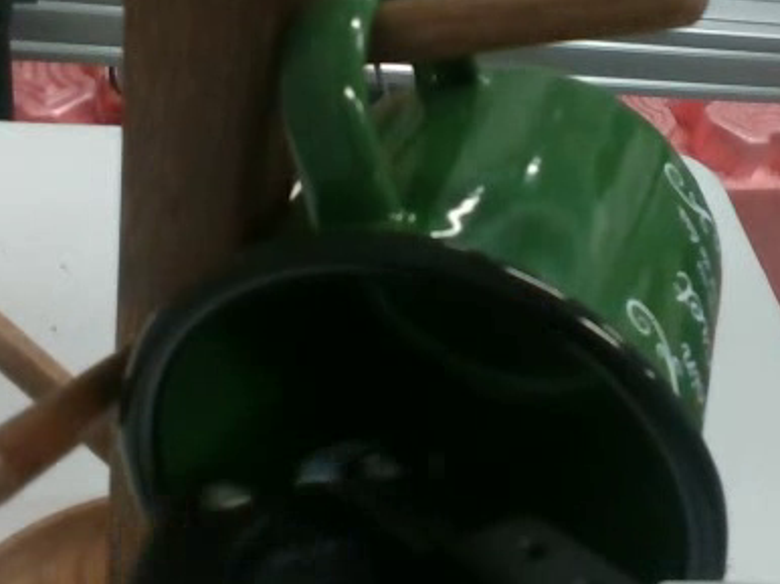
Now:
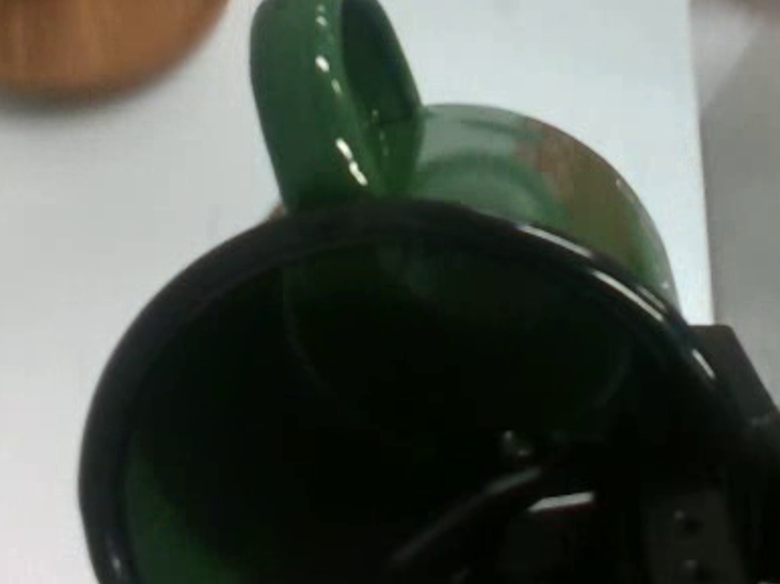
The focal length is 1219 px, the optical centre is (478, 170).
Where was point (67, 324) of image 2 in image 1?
out of view
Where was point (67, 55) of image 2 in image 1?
out of view
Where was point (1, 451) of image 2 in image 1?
out of view
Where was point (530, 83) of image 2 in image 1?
out of view
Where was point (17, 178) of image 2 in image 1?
out of view
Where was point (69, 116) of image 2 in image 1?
out of view
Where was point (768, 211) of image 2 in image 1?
out of view
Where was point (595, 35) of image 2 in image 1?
out of view
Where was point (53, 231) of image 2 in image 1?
out of view
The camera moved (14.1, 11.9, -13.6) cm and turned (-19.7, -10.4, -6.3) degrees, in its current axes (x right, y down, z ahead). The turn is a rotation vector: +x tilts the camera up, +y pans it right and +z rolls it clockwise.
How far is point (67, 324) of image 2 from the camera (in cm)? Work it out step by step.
Same point in image 1: out of view, so can't triangulate
Estimated depth ~ 48.3 cm
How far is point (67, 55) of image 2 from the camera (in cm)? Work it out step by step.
Same point in image 1: out of view, so can't triangulate
Estimated depth ~ 52.2 cm
